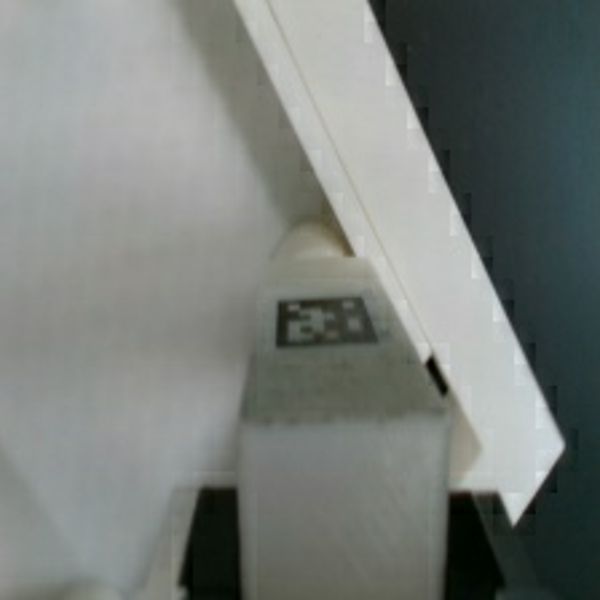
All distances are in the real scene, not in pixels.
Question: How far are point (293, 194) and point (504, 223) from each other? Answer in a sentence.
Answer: It's about 7.6 centimetres.

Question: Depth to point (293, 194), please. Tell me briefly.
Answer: Looks like 13.6 centimetres.

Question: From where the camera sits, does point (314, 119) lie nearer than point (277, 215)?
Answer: Yep

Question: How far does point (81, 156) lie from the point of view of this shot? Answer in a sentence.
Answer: The depth is 13.7 centimetres.

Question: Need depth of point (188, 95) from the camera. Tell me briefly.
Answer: About 13.4 centimetres.

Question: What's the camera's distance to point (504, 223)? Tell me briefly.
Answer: Depth: 15.1 centimetres.

